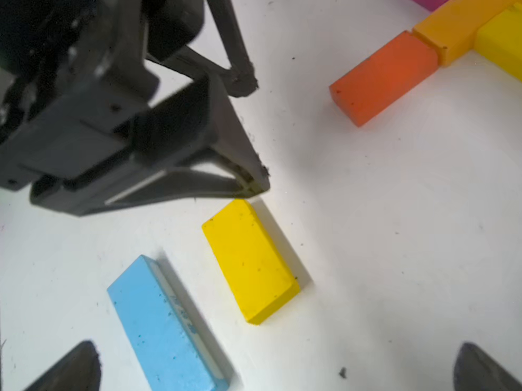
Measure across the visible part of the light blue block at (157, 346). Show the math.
Actual size ≈ 3.3 cm
Edge pixels: (137, 357), (195, 328)
Apparent size = √((195 − 137)² + (357 − 328)²) = 65 px
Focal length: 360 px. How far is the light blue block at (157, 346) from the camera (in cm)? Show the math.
Distance = focal length × actual size ÷ apparent size = 360 × 3.3 ÷ 65 = 18.3 cm
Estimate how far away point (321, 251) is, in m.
0.193
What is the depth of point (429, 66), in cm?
21.5
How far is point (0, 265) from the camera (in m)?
0.270
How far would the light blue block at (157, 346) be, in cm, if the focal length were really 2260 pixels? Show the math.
Distance = focal length × actual size ÷ apparent size = 2260 × 3.3 ÷ 65 = 114.7 cm
